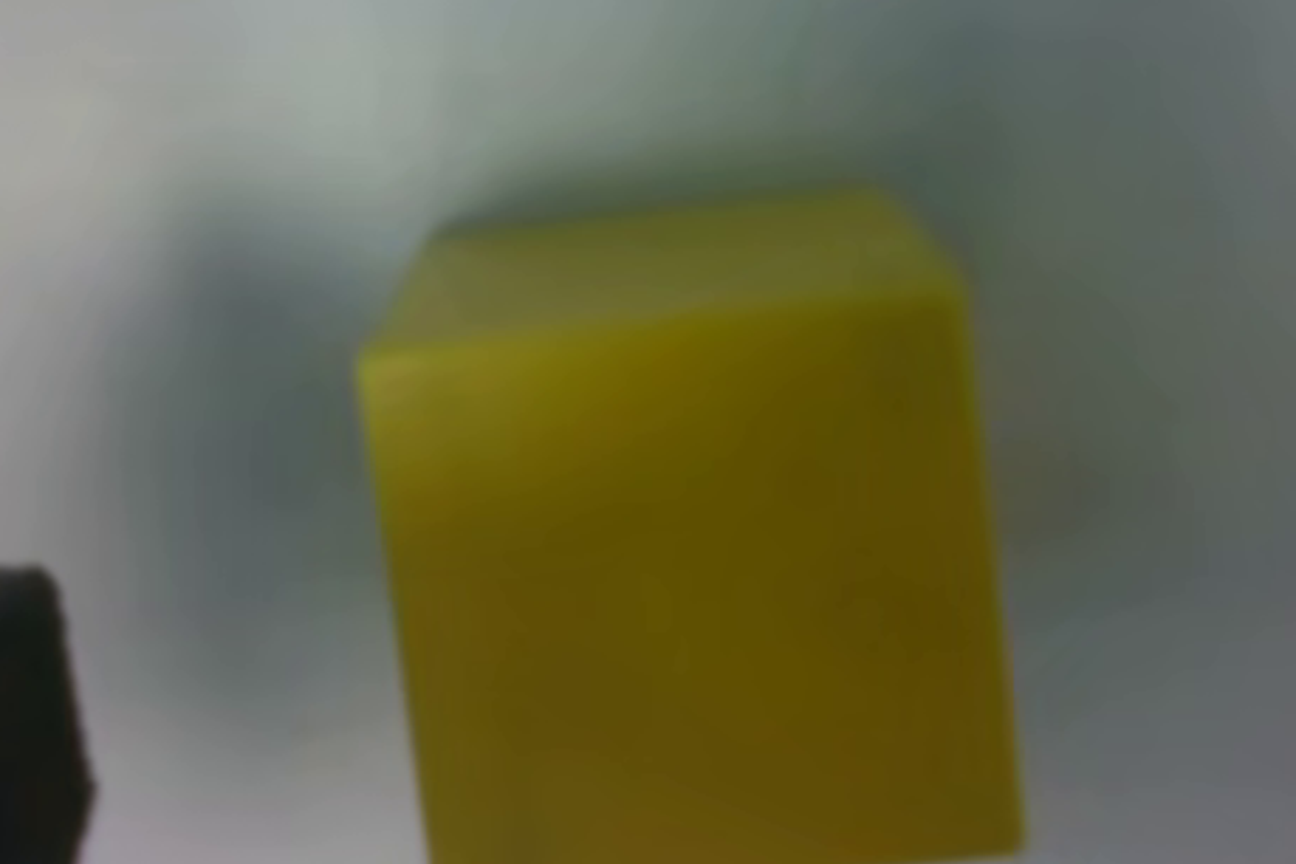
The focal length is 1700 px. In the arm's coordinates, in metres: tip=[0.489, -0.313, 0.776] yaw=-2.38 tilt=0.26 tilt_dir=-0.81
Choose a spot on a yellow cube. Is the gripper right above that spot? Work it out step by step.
Yellow cube: pixel (693, 537)
Where the gripper would land: (712, 642)
Error right in the picture: about -0.002 m
Error up in the picture: about 0.008 m
Picture right, in the arm's axes = (cos(yaw), sin(yaw)) = (cos(-2.38), sin(-2.38)) = (-0.724, -0.690)
Picture up, in the arm's axes = (-sin(yaw), cos(yaw)) = (0.690, -0.724)
Move = error right * picture right + error up * picture up = -0.002 * (-0.724, -0.690) + 0.008 * (0.690, -0.724) = (0.007, -0.004) m
Goal = tip + move = (0.489, -0.313) + (0.007, -0.004) = (0.496, -0.317) m
Length of the move = sqrt(0.007^2 + (-0.004)^2) = 0.008 m
Lined up (within 0.02 m)? 0.008 < 0.02, so yes
